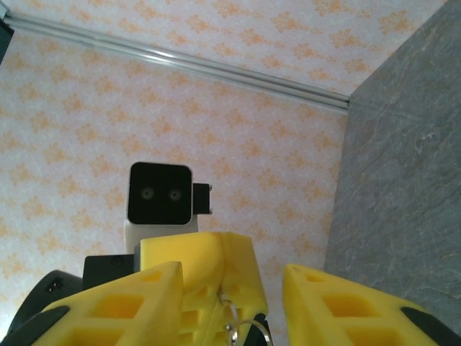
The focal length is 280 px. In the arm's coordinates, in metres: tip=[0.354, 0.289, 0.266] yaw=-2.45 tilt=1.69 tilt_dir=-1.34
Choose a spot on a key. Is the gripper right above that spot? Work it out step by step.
Key: pixel (231, 311)
Where the gripper would land: (234, 276)
Gap right in the image ≈ -0.017 m
Gap up in the image ≈ 0.011 m, after correcting for the viewing angle (in raw pixels, the point is below the landing spot)
Image right, in the arm's axes = (cos(yaw), sin(yaw)) = (cos(-2.45), sin(-2.45)) = (-0.770, -0.638)
Image up, in the arm's axes = (-sin(yaw), cos(yaw)) = (0.638, -0.770)
Move = gap right · image right + gap up · image up = -0.017 · (-0.770, -0.638) + 0.011 · (0.638, -0.770) = (0.020, 0.002) m
Goal = tip + move = (0.354, 0.289) + (0.020, 0.002) = (0.374, 0.291) m
Distance to move = √(0.020² + 0.002²) = 0.02010 m
Lined up (within 0.02 m)? 0.02010 ≥ 0.02, so no
